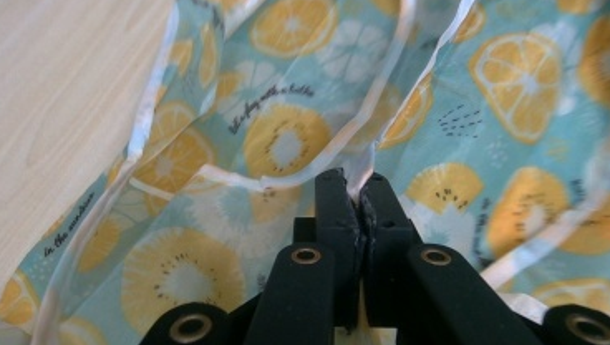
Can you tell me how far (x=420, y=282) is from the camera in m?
0.064

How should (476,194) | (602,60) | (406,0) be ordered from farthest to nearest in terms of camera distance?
(406,0)
(602,60)
(476,194)

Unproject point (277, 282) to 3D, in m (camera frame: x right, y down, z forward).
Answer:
(-0.005, 0.020, 0.064)

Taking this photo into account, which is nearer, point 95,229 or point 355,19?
point 95,229

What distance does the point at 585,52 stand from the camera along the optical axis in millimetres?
170

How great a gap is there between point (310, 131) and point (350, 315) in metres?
0.120

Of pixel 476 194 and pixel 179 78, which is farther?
pixel 179 78

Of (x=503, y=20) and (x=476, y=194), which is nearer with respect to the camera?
(x=476, y=194)

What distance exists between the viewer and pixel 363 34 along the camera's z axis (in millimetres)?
202

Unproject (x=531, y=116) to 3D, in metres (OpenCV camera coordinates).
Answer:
(0.102, -0.025, 0.159)

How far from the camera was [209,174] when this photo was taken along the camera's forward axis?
0.184 metres

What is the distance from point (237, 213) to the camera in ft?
0.560

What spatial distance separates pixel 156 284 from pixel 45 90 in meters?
0.138

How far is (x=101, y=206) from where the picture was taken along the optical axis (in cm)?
18.3

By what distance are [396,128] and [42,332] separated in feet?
0.578

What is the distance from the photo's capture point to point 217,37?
20.9 cm

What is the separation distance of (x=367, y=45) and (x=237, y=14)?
78 millimetres

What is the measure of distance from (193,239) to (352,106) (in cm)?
10.4

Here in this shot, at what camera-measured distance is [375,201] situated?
9.1 cm

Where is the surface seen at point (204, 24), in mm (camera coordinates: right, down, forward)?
(-57, -84, 206)

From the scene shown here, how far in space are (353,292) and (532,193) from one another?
0.113 meters

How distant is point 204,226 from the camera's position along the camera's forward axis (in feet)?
0.554

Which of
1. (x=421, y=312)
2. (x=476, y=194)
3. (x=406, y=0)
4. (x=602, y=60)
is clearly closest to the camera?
(x=421, y=312)
